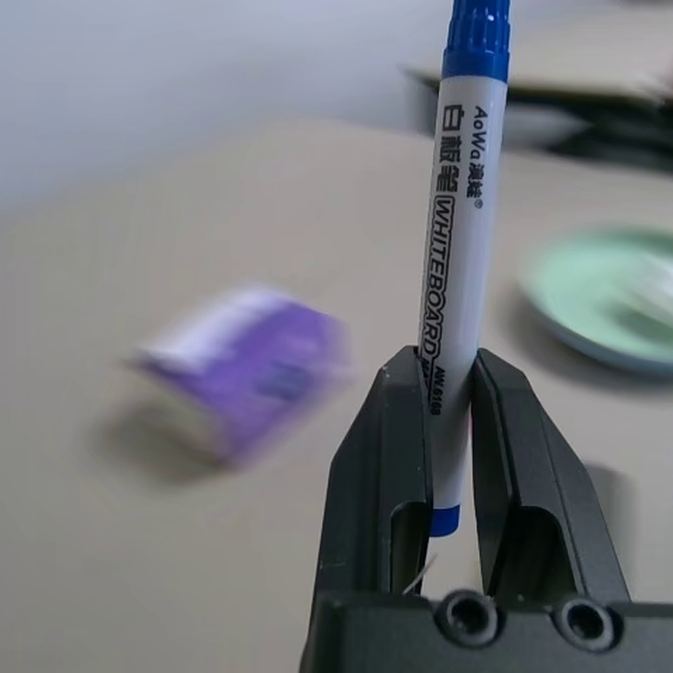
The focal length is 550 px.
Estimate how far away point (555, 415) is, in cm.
40.0
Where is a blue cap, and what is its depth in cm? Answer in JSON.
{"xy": [477, 52], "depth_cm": 11.1}
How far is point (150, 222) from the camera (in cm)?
71.8
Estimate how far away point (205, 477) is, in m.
0.376
